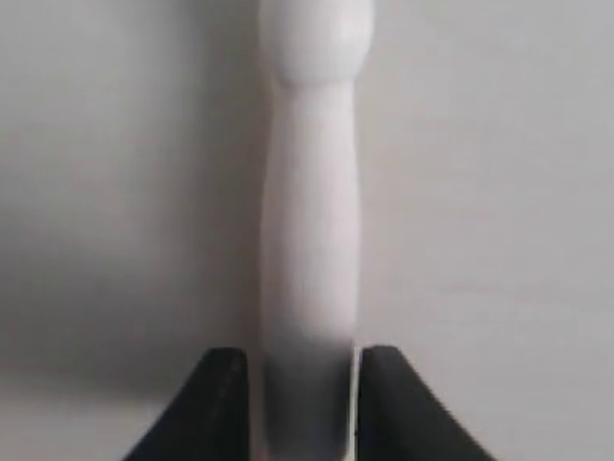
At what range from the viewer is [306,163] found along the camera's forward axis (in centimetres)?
10.7

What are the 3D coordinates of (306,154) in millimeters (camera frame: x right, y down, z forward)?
(0, -10, 106)

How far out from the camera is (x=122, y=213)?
121 millimetres

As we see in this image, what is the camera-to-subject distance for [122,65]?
11.1 centimetres

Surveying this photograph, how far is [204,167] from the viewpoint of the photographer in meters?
0.118

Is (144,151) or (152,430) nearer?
(152,430)

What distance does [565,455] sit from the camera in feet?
0.475

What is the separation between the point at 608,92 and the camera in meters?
0.115

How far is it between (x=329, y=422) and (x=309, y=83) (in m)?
0.051

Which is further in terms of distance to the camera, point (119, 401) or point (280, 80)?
point (119, 401)

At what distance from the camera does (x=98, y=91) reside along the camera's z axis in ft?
0.369

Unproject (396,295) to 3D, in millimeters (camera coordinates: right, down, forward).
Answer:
(15, 11, 129)

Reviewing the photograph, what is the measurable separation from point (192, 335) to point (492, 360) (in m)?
0.051

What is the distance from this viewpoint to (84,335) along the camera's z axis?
13.1 cm

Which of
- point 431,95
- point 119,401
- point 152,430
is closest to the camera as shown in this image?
point 152,430

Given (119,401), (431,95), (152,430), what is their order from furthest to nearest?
(119,401), (431,95), (152,430)

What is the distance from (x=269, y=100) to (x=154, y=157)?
20 mm

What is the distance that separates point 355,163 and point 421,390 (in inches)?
1.28

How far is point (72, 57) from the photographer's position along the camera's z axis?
4.34 inches

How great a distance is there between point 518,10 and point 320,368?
0.058 m

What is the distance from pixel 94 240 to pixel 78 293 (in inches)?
0.41

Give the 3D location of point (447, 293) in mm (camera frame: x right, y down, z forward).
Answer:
(23, 10, 129)
